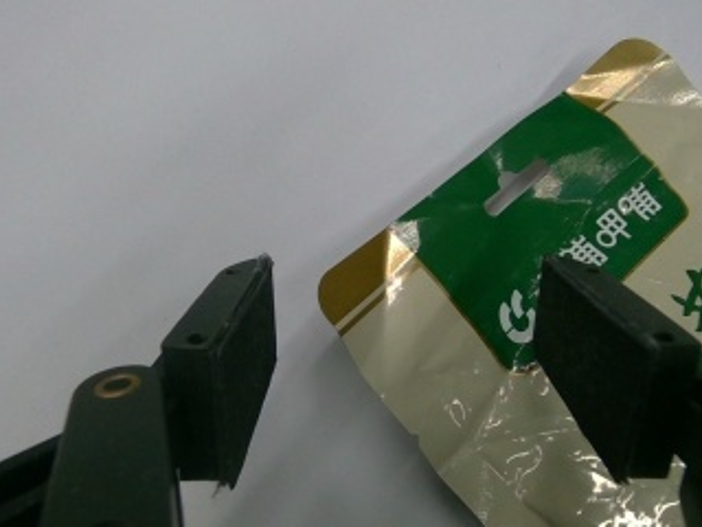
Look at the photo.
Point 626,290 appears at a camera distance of 80 mm.
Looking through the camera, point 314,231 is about 140 mm away.
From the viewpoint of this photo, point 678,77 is 136 mm away.
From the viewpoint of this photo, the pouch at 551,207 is 126 mm away.
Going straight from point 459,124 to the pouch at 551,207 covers 41 mm.
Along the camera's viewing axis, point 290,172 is 148 mm out.
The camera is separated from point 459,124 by 149 mm.
